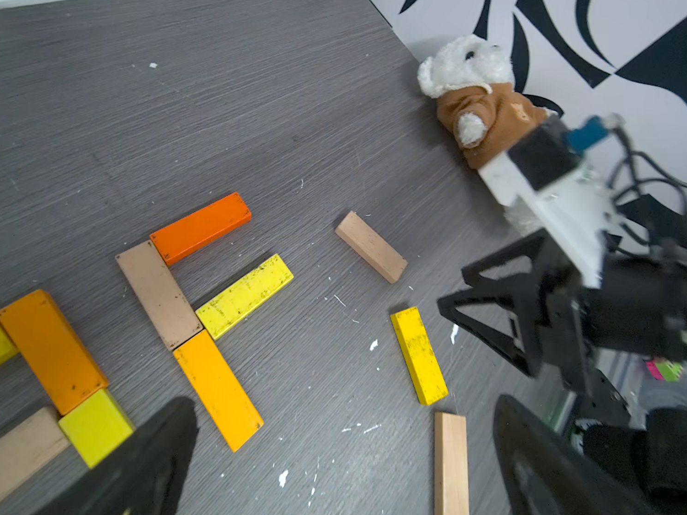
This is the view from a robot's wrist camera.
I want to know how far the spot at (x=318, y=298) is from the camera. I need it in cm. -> 33.2 cm
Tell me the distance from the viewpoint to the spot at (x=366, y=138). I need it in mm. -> 433 mm
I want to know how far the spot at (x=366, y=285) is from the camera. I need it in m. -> 0.357 m
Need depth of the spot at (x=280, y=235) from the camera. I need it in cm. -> 33.8 cm
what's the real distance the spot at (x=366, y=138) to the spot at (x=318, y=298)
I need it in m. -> 0.232 m
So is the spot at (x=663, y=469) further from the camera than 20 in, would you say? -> Nope
